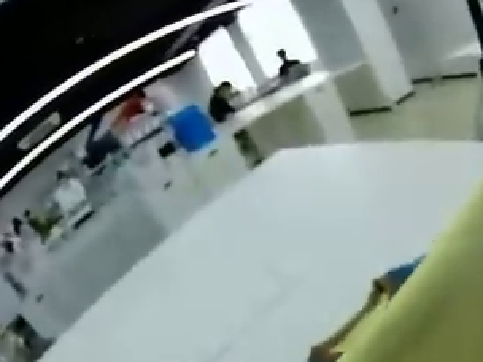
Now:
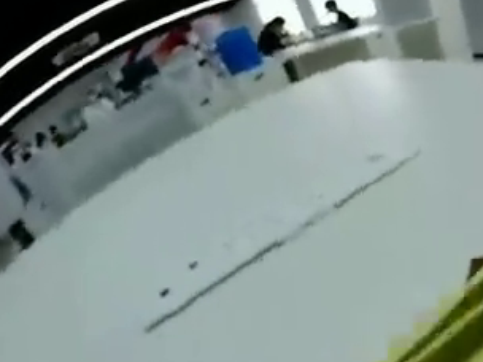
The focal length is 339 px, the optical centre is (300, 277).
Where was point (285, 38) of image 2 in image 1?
[234, 99]
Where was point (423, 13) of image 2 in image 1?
[357, 56]
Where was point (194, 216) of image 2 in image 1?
[178, 324]
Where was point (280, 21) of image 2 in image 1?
[227, 84]
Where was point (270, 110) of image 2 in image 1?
[220, 217]
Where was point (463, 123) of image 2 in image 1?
[341, 231]
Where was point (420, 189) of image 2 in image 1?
[300, 299]
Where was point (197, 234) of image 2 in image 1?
[182, 337]
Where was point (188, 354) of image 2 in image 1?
out of view
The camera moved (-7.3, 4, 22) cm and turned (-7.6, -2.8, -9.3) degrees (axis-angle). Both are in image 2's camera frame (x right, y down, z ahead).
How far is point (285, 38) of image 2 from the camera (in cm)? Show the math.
Same point in image 1: (234, 99)
Lens distortion: too large to triangulate
Depth by eye ≈ 340.4 cm
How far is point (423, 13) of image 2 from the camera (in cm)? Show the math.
Same point in image 1: (357, 56)
Lens distortion: too large to triangulate
Depth by eye ≈ 288.5 cm
